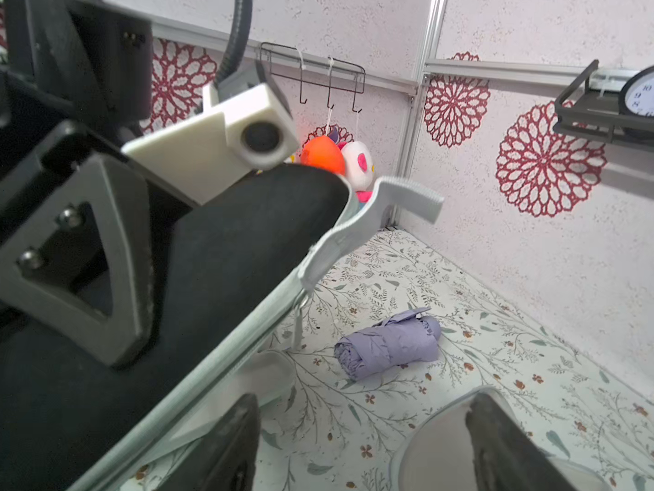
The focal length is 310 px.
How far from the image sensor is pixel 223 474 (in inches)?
3.04

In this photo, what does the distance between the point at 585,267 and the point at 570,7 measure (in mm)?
439

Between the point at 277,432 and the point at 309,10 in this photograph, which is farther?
the point at 309,10

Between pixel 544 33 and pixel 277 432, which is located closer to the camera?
pixel 277 432

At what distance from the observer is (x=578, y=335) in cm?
53.2

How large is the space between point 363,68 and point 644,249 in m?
0.647

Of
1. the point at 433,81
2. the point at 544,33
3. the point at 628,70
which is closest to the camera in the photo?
the point at 628,70

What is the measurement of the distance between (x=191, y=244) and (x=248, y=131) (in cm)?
6.5

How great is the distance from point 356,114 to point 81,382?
74.6cm

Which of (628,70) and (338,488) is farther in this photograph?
(628,70)

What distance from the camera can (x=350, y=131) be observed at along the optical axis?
76.6 centimetres

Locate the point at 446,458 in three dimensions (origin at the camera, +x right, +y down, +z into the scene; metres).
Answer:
(0.124, 0.204, 0.308)

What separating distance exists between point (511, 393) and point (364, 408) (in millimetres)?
221

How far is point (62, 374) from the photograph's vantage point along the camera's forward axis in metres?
0.125

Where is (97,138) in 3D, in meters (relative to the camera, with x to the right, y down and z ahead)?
(-0.109, -0.048, 0.162)

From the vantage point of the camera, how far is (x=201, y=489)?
0.068m

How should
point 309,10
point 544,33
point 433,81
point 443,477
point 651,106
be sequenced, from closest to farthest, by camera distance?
1. point 443,477
2. point 651,106
3. point 544,33
4. point 309,10
5. point 433,81

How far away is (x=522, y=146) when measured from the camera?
1.951 ft

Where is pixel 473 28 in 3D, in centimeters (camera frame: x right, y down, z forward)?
(33.9, -46.8, 66.2)

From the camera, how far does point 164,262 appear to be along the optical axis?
14.5 cm

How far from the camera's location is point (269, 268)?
13.1 centimetres

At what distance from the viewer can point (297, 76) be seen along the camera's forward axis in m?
0.660

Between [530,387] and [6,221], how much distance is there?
55.9 centimetres
